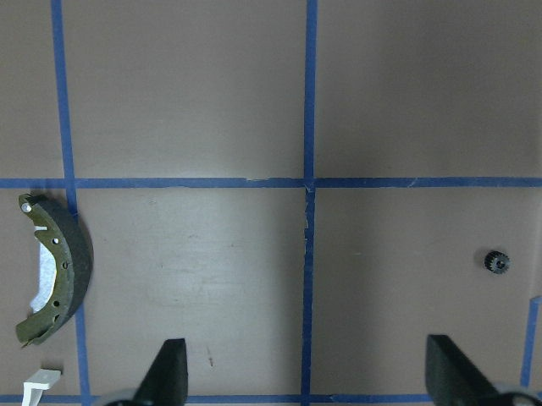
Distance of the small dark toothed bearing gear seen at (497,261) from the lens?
around 400mm
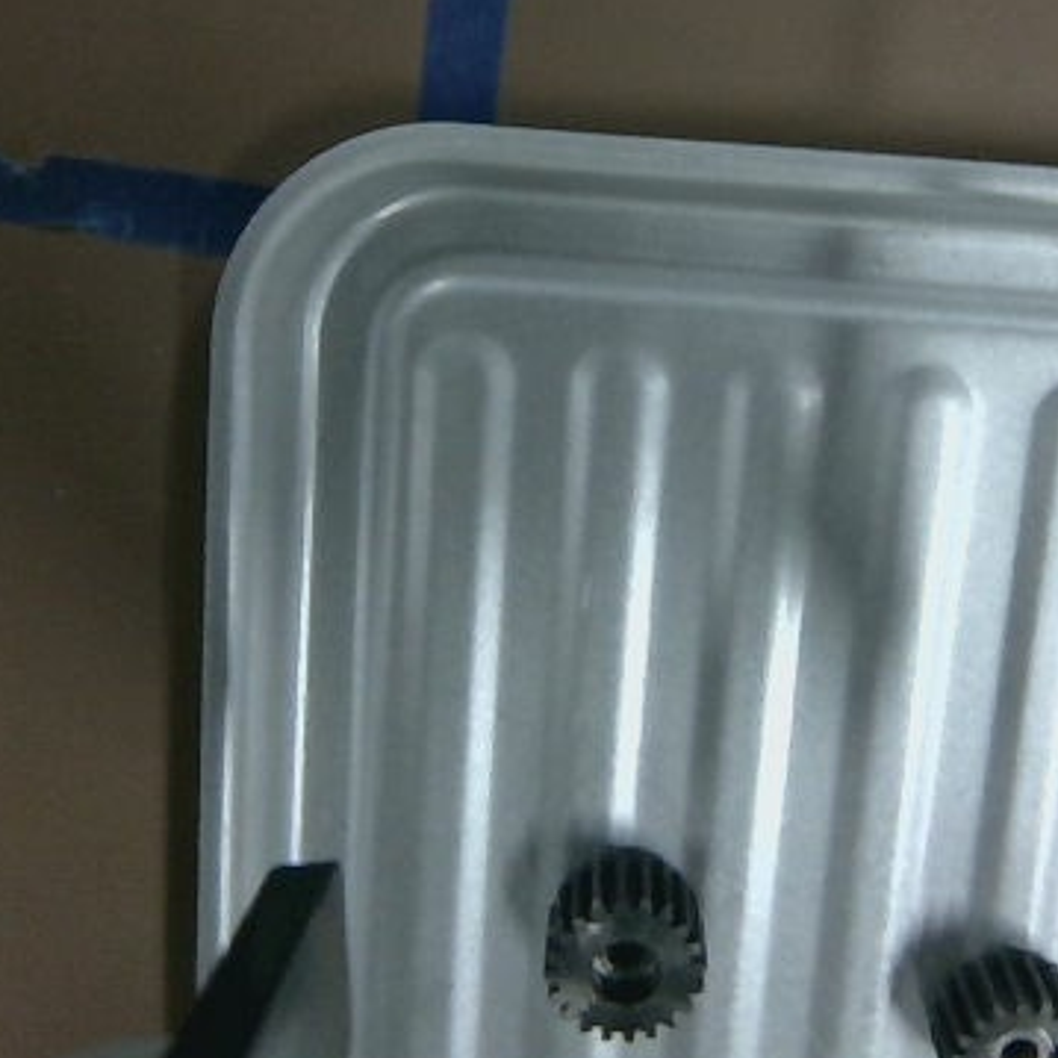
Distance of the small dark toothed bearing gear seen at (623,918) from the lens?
around 179mm
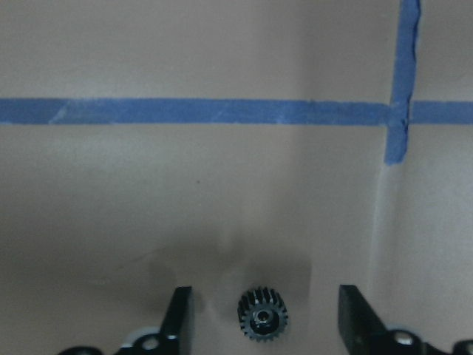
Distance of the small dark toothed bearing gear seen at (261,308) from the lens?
around 154mm
